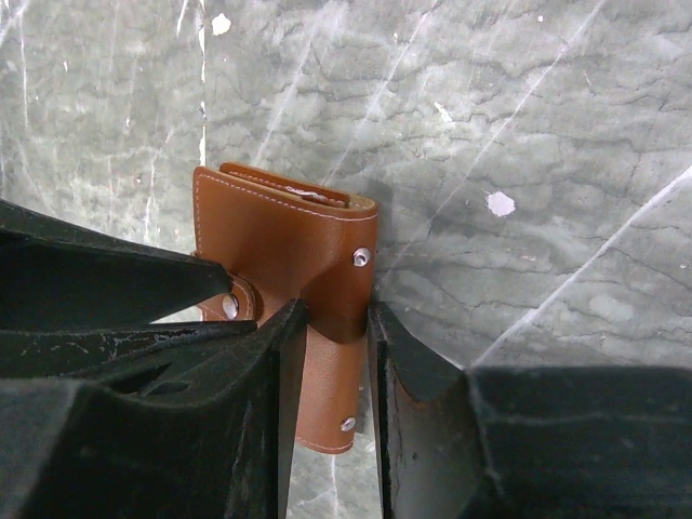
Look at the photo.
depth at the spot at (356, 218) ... 13 centimeters
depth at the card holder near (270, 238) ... 15 centimeters
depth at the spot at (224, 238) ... 16 centimeters
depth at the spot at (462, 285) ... 13 centimeters
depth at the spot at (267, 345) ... 10 centimeters
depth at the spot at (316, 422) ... 17 centimeters
